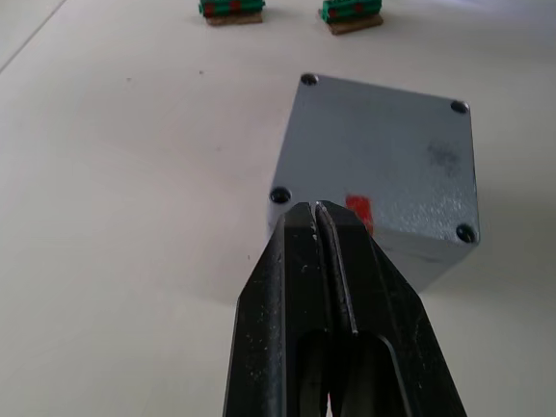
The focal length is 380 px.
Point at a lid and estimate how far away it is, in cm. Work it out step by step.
Position in the image: (378, 161)
Edge pixels: (283, 143), (474, 177)
Size in pixels = sqrt((474 - 283)**2 + (177 - 143)**2) = 194 px
True size ~ 7.1 cm
Depth = focal length * true size / size in pixels = 380 * 7.1 / 194 = 13.9 cm
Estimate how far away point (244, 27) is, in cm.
27.8
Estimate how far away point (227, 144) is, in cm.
22.0
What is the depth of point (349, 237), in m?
0.07
